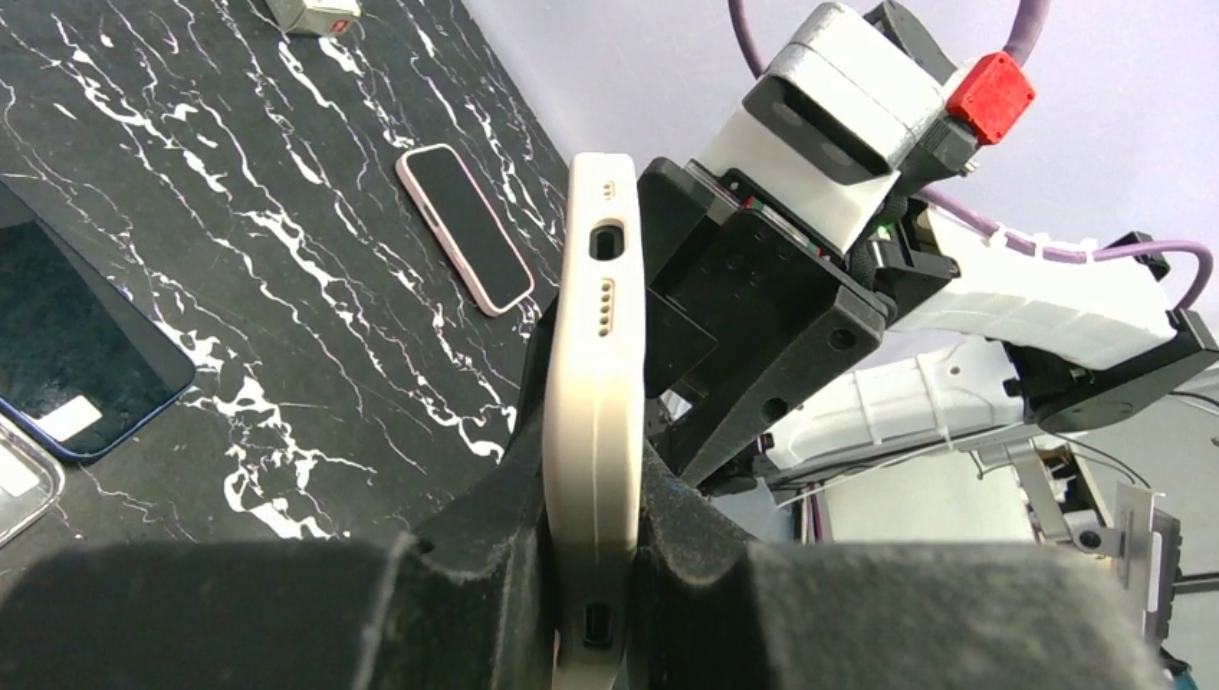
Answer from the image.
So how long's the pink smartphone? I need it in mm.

It's 151 millimetres long.

